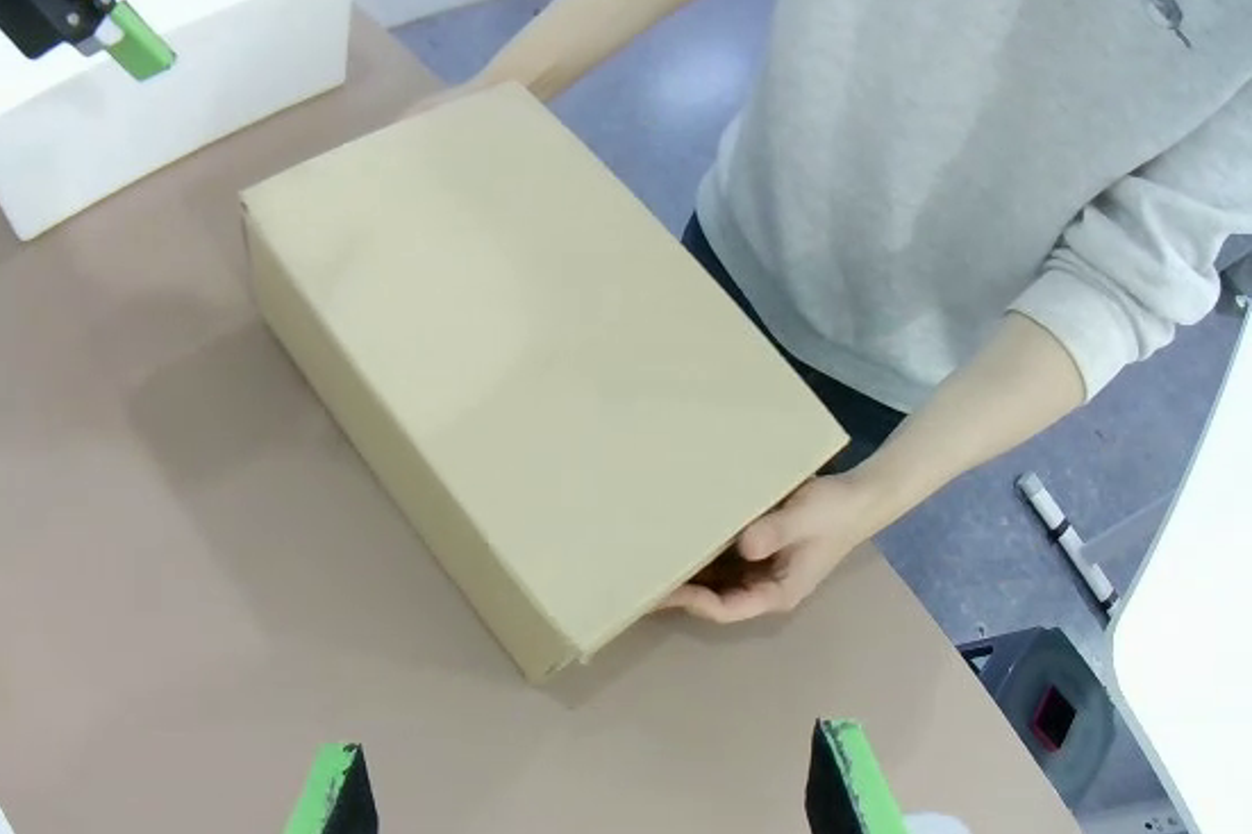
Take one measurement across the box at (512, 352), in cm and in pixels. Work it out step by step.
Actual size ~ 23.6 cm
Opposite edges: (369, 462), (667, 234)
Size in pixels = sqrt((667 - 369)**2 + (462 - 234)**2) = 375 px
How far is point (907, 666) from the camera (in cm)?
54.3
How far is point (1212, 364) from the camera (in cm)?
206.1
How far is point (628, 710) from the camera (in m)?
0.51
